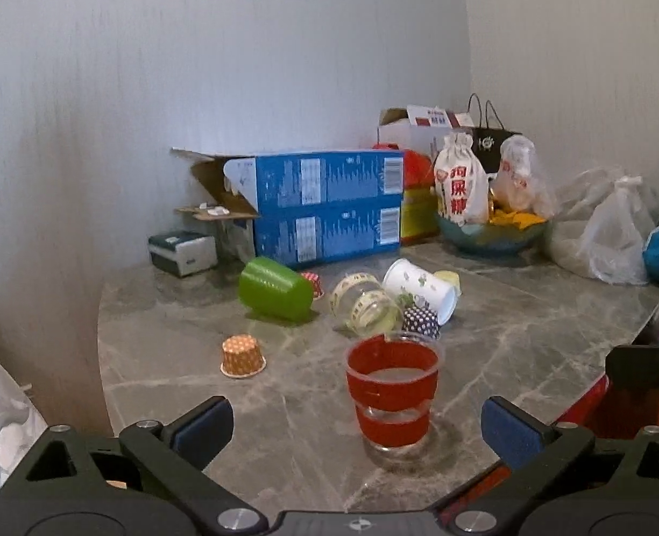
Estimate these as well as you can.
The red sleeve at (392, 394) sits 0.251m from the camera.
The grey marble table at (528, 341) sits 0.418m from the camera.
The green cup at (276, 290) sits 0.487m from the camera.
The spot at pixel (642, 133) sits 0.731m from the camera.
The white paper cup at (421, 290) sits 0.461m from the camera.
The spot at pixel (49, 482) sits 0.057m from the camera.
